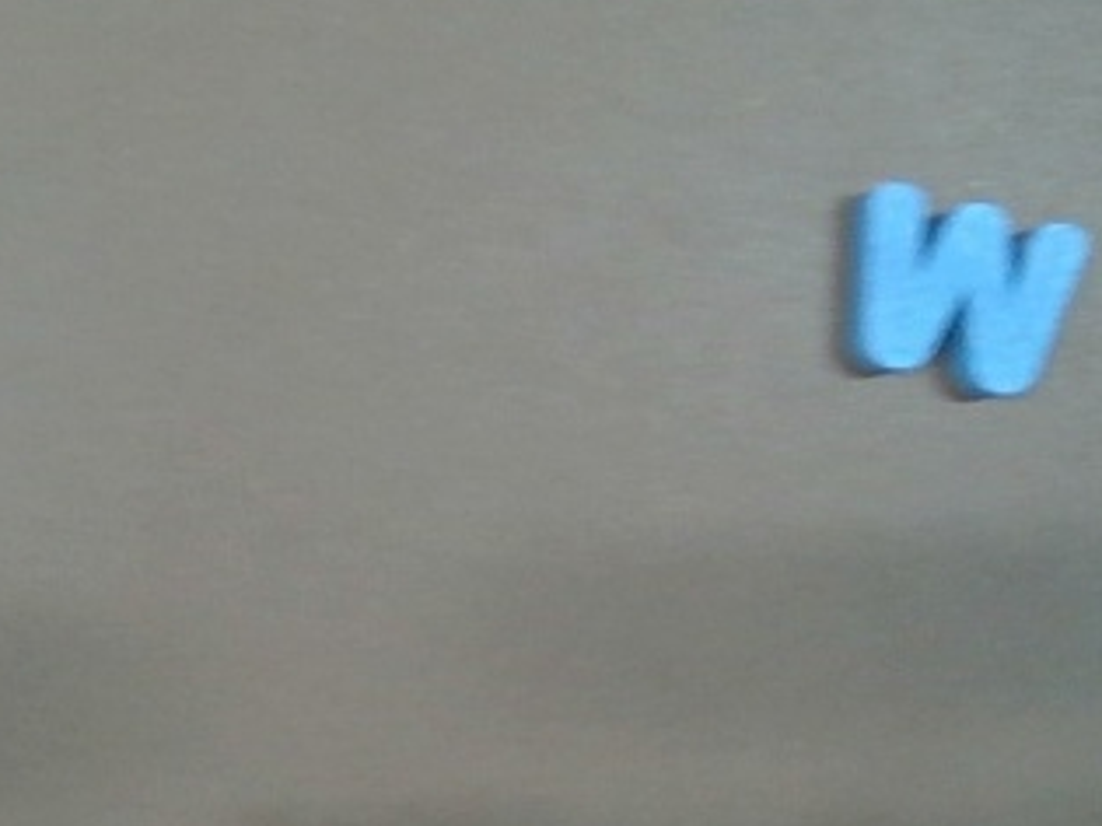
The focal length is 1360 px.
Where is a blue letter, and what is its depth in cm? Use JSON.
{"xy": [942, 285], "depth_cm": 22.8}
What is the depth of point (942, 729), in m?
0.24
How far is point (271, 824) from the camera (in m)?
0.23
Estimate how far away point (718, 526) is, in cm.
23.2
